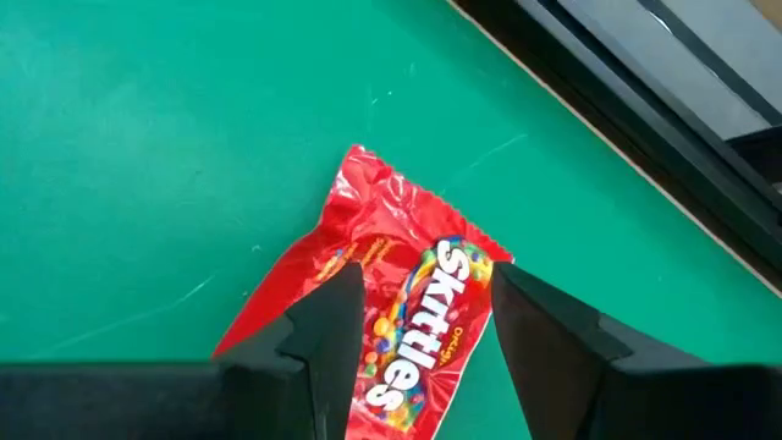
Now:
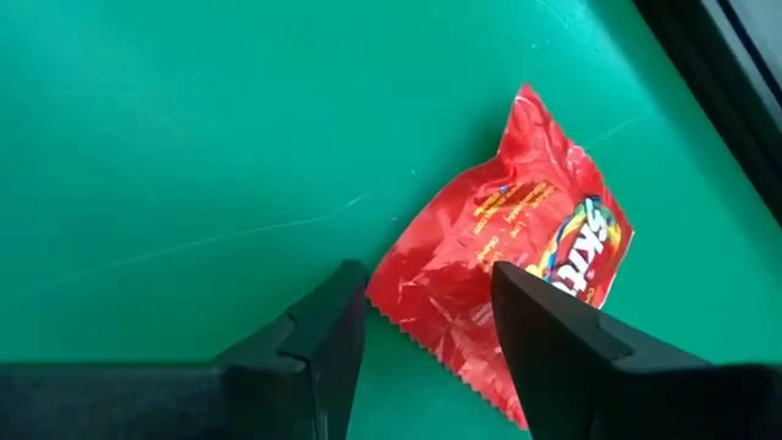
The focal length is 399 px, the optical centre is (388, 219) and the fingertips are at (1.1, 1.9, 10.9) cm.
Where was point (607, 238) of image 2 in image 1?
[471, 275]
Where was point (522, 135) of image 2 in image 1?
[353, 195]
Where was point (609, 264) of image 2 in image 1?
[479, 299]
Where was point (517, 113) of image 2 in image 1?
[346, 175]
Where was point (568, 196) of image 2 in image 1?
[414, 245]
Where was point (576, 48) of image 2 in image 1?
[423, 90]
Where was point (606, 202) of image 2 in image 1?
[471, 237]
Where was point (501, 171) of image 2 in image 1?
[334, 235]
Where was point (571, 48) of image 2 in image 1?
[417, 91]
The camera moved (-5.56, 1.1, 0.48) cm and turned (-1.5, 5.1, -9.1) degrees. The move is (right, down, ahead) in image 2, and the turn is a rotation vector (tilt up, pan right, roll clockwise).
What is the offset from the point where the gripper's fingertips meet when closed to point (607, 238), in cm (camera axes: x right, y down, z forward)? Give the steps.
In image 1: (471, 275)
Lens distortion: small
With the camera's turn undone = (471, 275) rotated by (1.5, -5.1, 9.1) degrees = (426, 273)
Parallax in x = 426 - 607 = -181 px
Pixels from centre = 426 - 388 = 38 px
Depth = (focal length × move right - pixels from centre × move ahead) / parallax = (399 × (-5.56) - 38 × 0.48) / (-181) = (-2218.44 - 18.24) / (-181) = -2236.68 / (-181) = 12.4 cm
Right of the camera = (x - centre x) × depth / focal length = (607 - 388) × 12.4 / 399 = 6.8 cm
Down from the camera = (y - centre y) × depth / focal length = (238 - 219) × 12.4 / 399 = 0.6 cm
Offset = (right, down, depth) - fingertips = (6.8, 0.6, 12.4) - (1.1, 1.9, 10.9) = (5.7, -1.3, 1.5) cm
Would closing now pinch that exact spot? no
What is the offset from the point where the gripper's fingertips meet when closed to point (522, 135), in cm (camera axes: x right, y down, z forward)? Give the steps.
In image 1: (353, 195)
Lens distortion: small
With the camera's turn undone = (353, 195) rotated by (1.5, -5.1, 9.1) degrees = (322, 176)
Parallax in x = 322 - 522 = -200 px
Pixels from centre = 322 - 388 = -66 px
Depth = (focal length × move right - pixels from centre × move ahead) / parallax = (399 × (-5.56) - (-66) × 0.48) / (-200) = (-2218.44 - (-31.68)) / (-200) = -2186.76 / (-200) = 10.9 cm
Right of the camera = (x - centre x) × depth / focal length = (522 - 388) × 10.9 / 399 = 3.7 cm
Down from the camera = (y - centre y) × depth / focal length = (135 - 219) × 10.9 / 399 = -2.3 cm
Offset = (right, down, depth) - fingertips = (3.7, -2.3, 10.9) - (1.1, 1.9, 10.9) = (2.6, -4.2, 0.0) cm
Would closing now pinch that exact spot? no
